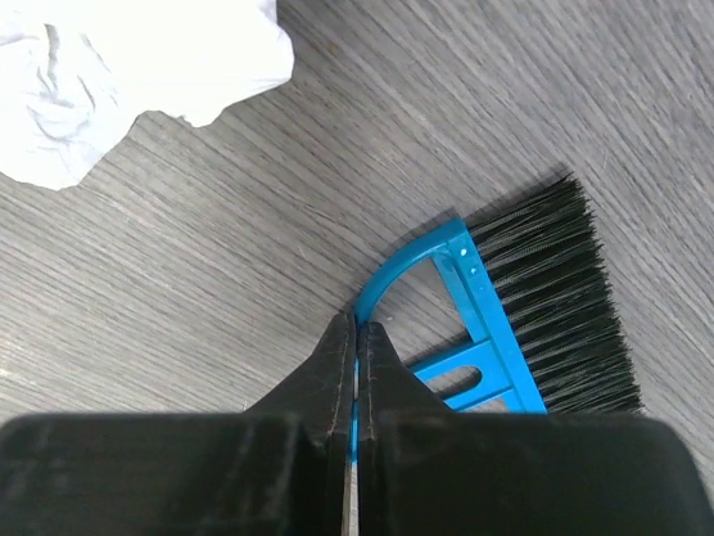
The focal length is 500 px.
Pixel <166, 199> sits 13 cm from the camera.
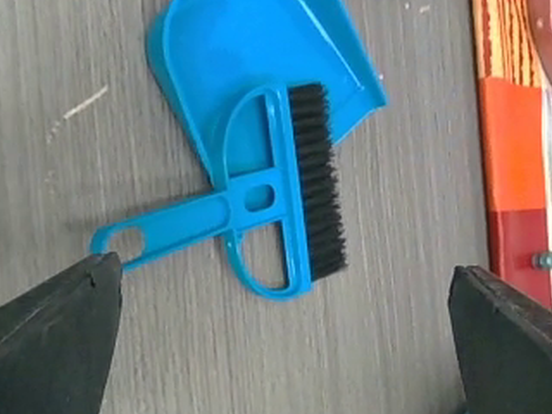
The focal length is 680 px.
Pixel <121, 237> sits 29 cm from the camera.
